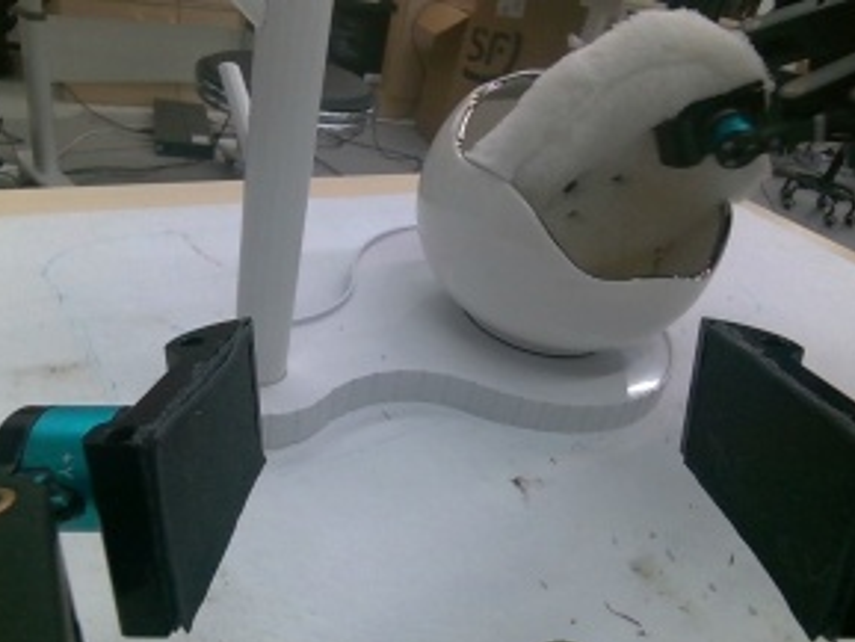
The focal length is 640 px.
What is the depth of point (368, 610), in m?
0.185
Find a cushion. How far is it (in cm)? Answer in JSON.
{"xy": [616, 134], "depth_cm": 23.3}
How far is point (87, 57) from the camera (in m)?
1.631
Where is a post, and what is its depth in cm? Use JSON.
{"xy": [285, 146], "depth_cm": 19.2}
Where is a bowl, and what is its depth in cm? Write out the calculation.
Position in the image: (531, 279)
Edges: (431, 145), (679, 317)
Size in the image = √((679 − 431)² + (317 − 145)²) = 302 px
Real size ≈ 12.6 cm
Depth = focal length × real size ÷ size in the image = 640 × 12.6 ÷ 302 = 26.7 cm
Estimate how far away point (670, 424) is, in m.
0.298
